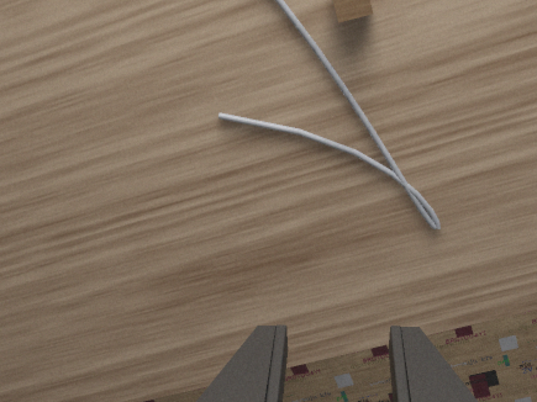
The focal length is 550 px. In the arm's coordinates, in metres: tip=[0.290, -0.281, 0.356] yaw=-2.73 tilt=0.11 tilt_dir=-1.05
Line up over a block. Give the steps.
Block: pixel (352, 1)
Where the gripper would land: (345, 51)
Error right in the picture ≈ 0.004 m
Error up in the picture ≈ 0.037 m
Picture right, in the arm's axes = (cos(yaw), sin(yaw)) = (cos(-2.73), sin(-2.73)) = (-0.916, -0.400)
Picture up, in the arm's axes = (-sin(yaw), cos(yaw)) = (0.400, -0.916)
Move = error right · picture right + error up · picture up = 0.004 · (-0.916, -0.400) + 0.037 · (0.400, -0.916) = (0.011, -0.035) m
Goal = tip + move = (0.290, -0.281) + (0.011, -0.035) = (0.301, -0.316) m
Length of the move = √(0.011² + (-0.035)²) = 0.037 m
Lined up to begin with (within 0.02 m)? 0.037 ≥ 0.02, so no
